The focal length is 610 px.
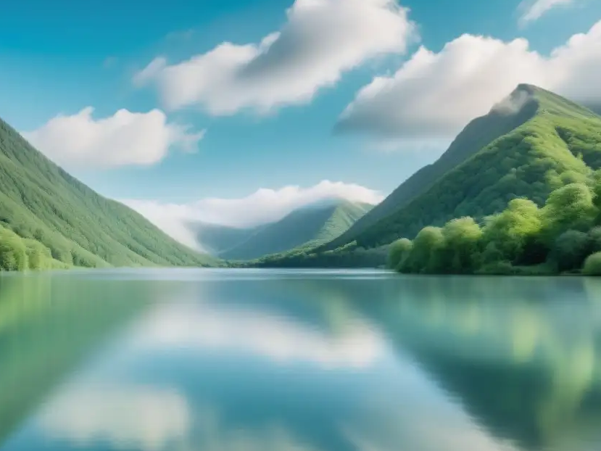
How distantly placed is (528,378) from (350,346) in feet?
28.9

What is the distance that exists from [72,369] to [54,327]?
13919 mm

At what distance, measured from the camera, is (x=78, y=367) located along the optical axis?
20.6 metres

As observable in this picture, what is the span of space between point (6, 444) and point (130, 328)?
22.2m

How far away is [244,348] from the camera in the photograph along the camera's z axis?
86.1 feet

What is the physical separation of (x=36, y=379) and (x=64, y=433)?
6.37 m

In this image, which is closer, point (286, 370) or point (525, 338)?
point (286, 370)

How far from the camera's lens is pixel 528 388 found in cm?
1777

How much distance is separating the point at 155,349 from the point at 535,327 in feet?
67.2

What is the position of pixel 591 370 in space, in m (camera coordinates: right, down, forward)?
(9.86, 4.92, 20.70)

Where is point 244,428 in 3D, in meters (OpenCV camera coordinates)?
(-1.26, 4.58, 13.52)

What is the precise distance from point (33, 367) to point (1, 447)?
938 centimetres

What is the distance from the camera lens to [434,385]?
726 inches

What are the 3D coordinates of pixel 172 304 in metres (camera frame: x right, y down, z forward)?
(-11.31, 7.06, 53.36)

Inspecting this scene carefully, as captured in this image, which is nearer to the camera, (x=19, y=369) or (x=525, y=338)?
(x=19, y=369)

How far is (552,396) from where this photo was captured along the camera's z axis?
16589 millimetres

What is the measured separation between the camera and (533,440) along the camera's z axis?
1253 centimetres

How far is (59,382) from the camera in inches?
711

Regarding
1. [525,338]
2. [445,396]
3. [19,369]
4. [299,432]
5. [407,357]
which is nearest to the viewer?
[299,432]

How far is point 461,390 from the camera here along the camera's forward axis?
57.8ft

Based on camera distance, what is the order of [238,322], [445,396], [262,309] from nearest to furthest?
[445,396] < [238,322] < [262,309]

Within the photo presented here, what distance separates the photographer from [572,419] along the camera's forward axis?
46.7ft

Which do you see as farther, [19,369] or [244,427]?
[19,369]
